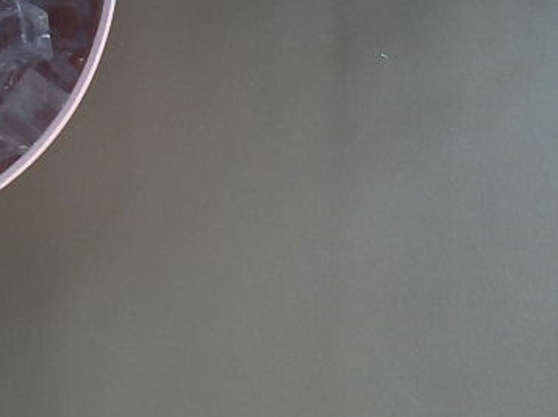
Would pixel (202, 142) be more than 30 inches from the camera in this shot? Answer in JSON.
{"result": false}
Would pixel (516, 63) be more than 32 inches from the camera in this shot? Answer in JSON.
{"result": false}
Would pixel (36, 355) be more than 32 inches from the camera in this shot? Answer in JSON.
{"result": false}
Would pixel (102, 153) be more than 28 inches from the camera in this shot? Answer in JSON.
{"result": false}
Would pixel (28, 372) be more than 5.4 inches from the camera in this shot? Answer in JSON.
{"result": true}
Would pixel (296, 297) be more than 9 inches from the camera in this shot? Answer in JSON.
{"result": true}
